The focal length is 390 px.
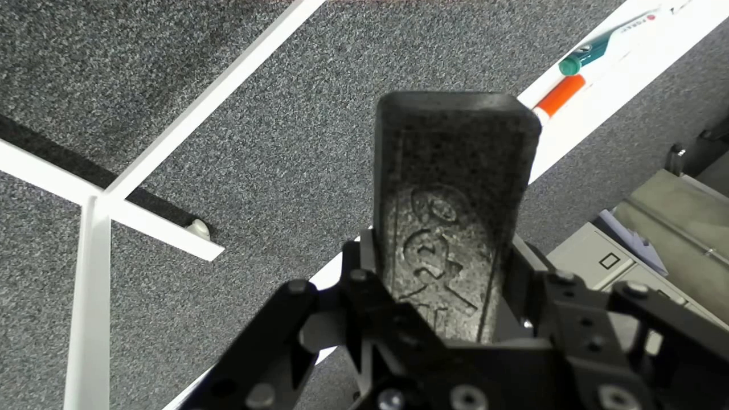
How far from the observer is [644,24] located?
336 millimetres

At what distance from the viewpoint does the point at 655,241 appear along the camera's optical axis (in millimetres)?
2429

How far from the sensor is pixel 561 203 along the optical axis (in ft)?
7.294

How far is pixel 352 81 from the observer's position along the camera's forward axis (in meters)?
1.151

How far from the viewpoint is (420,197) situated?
5.39 inches

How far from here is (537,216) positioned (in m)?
2.180

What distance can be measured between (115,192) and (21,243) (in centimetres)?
36.4

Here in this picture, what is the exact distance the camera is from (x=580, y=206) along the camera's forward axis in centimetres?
235.2

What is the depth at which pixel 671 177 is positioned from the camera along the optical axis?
2569 millimetres

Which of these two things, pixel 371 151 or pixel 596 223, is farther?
pixel 596 223

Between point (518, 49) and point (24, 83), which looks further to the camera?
point (518, 49)

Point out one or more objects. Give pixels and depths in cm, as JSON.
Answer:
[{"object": "whiteboard eraser", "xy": [456, 154], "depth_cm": 12.9}]

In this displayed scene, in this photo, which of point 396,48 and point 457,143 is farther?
point 396,48

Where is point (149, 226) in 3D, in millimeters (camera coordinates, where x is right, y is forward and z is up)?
(-556, 1036, -60)

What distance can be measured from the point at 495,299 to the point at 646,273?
2694mm

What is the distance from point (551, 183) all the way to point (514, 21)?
1024mm

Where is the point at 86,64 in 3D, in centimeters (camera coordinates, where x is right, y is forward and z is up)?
(-58.6, 84.0, 30.3)

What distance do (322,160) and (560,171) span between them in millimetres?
1359
